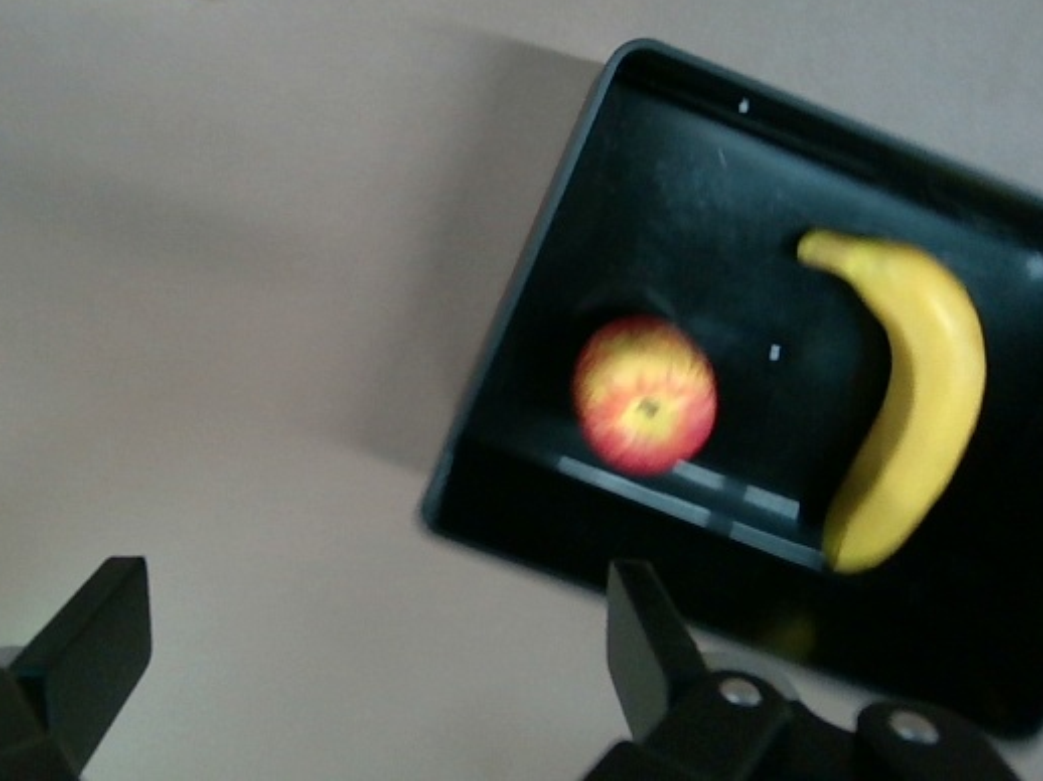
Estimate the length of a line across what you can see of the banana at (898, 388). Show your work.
True size ~ 15.7 cm
Edge pixels: (885, 240), (911, 534)
Size in the image = sqrt((911 - 885)**2 + (534 - 240)**2) = 295 px
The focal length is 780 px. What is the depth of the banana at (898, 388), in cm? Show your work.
Depth = focal length * true size / size in the image = 780 * 15.7 / 295 = 41.5 cm
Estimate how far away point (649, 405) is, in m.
0.37
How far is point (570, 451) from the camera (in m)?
0.46
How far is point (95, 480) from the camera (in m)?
0.50
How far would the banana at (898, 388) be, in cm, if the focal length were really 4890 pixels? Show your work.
Depth = focal length * true size / size in the image = 4890 * 15.7 / 295 = 260.2 cm
